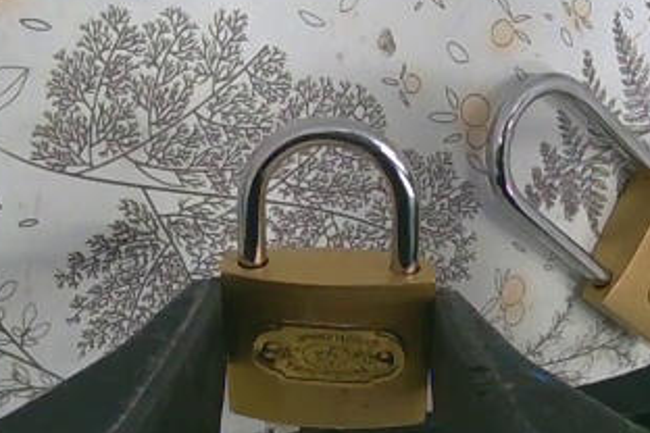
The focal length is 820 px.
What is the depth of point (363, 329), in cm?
13.8
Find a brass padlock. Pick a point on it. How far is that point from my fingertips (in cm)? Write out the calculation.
Where the fingertips would meet: at (328, 308), depth ≈ 14.9 cm
Brass padlock: at (326, 327), depth ≈ 13.7 cm
Forward = object depth - fingertip depth = 13.7 - 14.9 = -1.2 cm
Right of the fingertips ≈ 0.0 cm
Down from the fingertips ≈ 0.2 cm
Distance = sqrt(forward^2 + right^2 + down^2) = sqrt((-1.2)^2 + 0.0^2 + 0.2^2) = 1.2 cm
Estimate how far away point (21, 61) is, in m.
0.169
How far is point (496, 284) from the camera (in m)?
0.253
